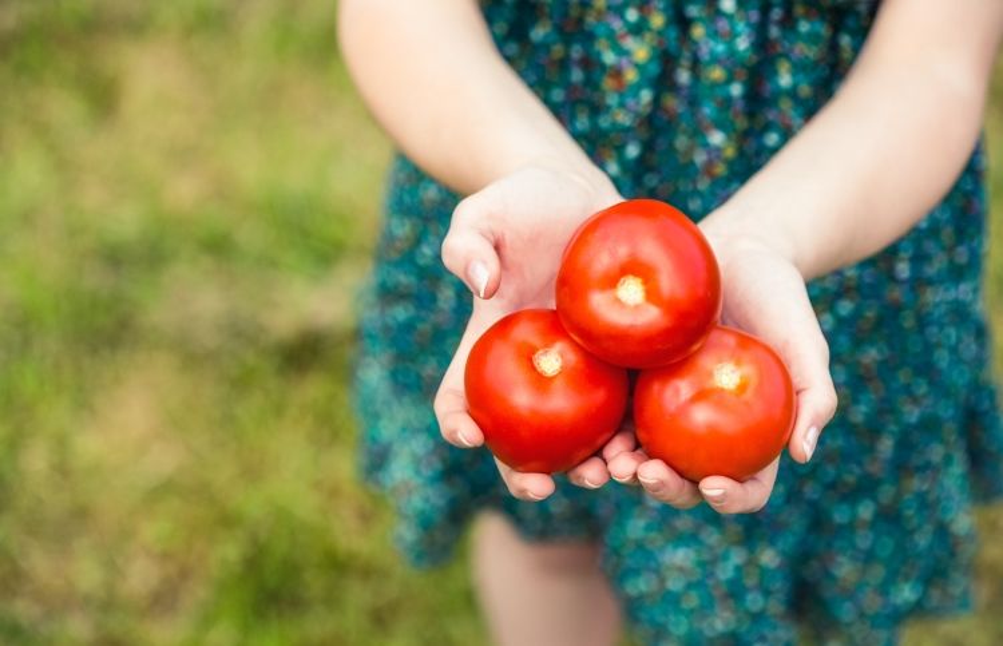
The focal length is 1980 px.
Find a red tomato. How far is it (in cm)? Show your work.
Position in the image: (638, 285)
Edge pixels: (623, 202), (653, 367)
Size in pixels = √((653 − 623)² + (367 − 202)²) = 168 px
Actual size ≈ 7.3 cm
Distance = focal length × actual size / size in pixels = 1980 × 7.3 / 168 = 86.0 cm
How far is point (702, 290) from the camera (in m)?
0.866
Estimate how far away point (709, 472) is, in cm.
87.1
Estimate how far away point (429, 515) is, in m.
1.154
